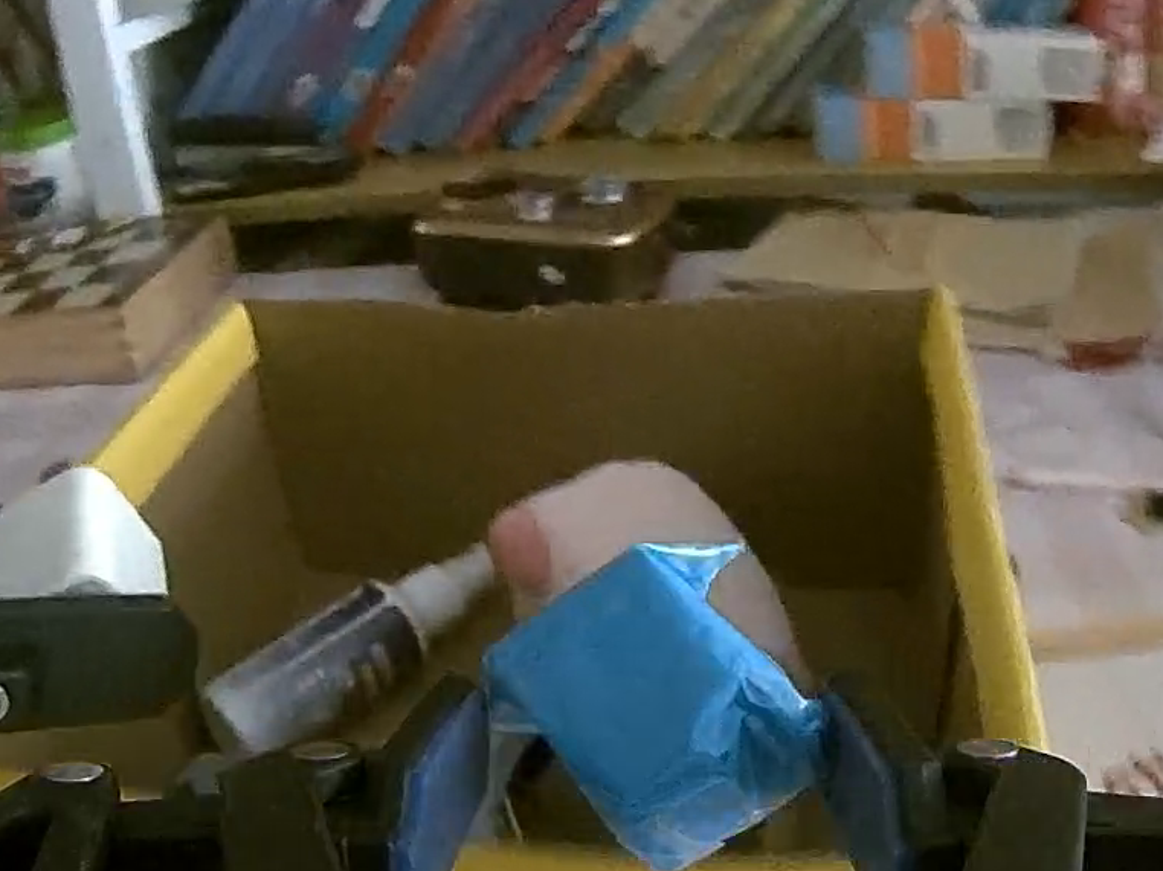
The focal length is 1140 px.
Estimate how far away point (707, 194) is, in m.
0.70
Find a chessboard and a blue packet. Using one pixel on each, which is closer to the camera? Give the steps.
Chessboard: at (86, 304), depth ≈ 57.8 cm
Blue packet: at (670, 717), depth ≈ 13.0 cm
Comparison: 13.0 < 57.8
Closer to the camera: blue packet
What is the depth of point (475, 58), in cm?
72.3
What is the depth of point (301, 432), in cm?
39.2
